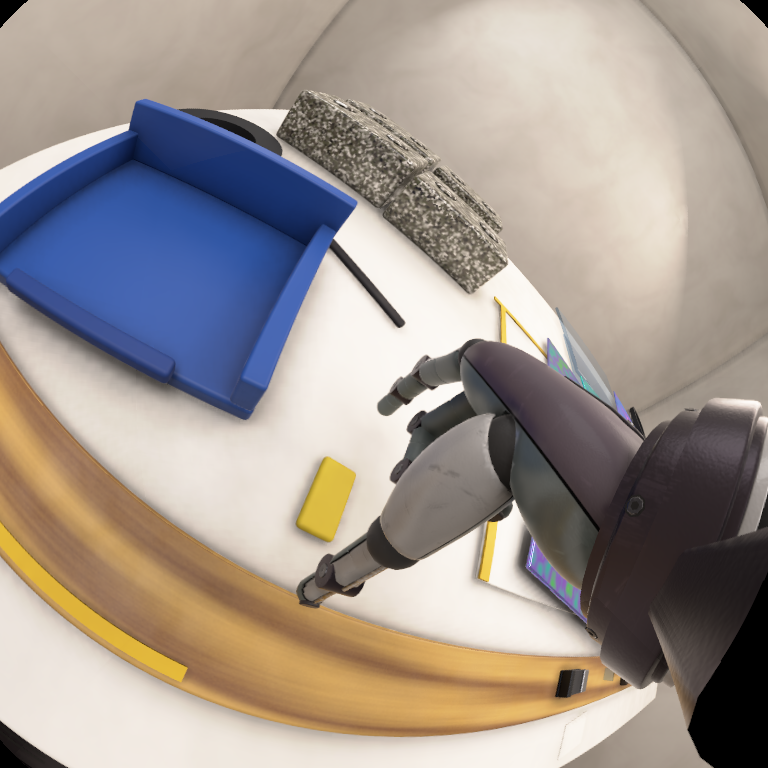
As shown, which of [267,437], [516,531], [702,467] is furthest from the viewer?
[516,531]

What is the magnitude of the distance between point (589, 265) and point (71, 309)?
7.584 ft

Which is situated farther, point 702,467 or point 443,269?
point 443,269

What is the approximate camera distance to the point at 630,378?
207.9cm

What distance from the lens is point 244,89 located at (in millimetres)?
1125

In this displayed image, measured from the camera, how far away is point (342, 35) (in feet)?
3.482

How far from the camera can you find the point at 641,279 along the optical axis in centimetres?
156.8

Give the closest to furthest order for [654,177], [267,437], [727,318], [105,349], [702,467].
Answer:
[702,467] → [105,349] → [267,437] → [654,177] → [727,318]

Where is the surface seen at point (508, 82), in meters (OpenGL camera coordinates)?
(0.696, 1.685, -1.087)

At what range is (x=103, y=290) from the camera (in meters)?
0.154

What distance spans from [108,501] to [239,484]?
0.088 m

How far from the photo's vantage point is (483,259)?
49.5 centimetres

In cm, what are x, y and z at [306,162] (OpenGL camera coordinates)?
(-13.6, 39.0, -44.9)

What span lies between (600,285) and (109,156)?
2385 mm

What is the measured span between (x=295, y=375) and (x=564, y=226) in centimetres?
203.6

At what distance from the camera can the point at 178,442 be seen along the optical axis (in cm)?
17.1

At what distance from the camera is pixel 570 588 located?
1.000 feet

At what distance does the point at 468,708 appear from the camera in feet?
0.530

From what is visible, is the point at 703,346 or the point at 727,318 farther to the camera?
the point at 703,346

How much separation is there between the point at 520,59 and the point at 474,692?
231.1cm

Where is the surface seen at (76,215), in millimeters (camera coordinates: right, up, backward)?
(-264, 145, -149)

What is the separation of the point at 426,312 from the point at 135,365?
358 millimetres

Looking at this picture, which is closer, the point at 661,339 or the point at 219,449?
the point at 219,449
